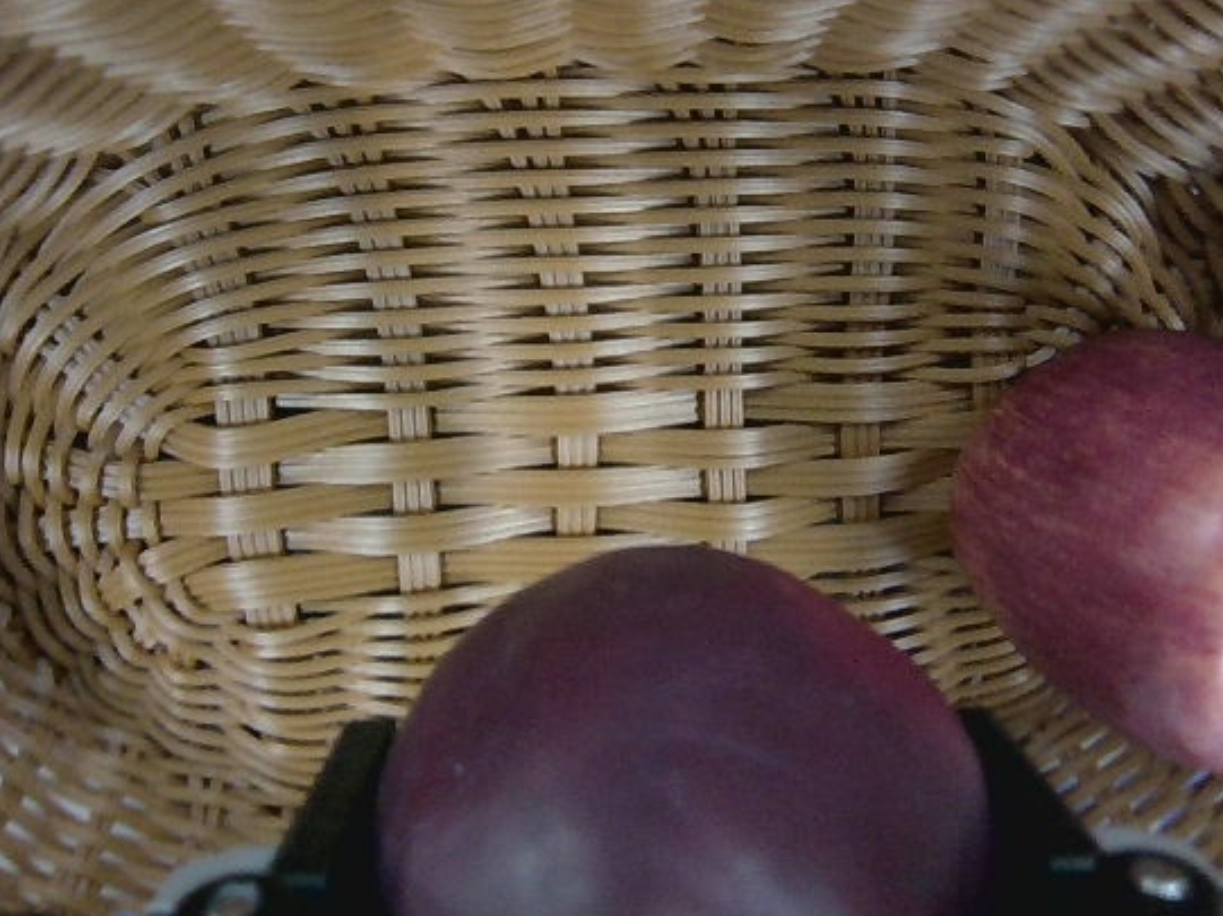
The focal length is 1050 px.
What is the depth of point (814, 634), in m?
0.131
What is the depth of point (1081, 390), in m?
0.194
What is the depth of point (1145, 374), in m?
0.189
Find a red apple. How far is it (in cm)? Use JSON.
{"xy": [1129, 503], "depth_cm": 17.7}
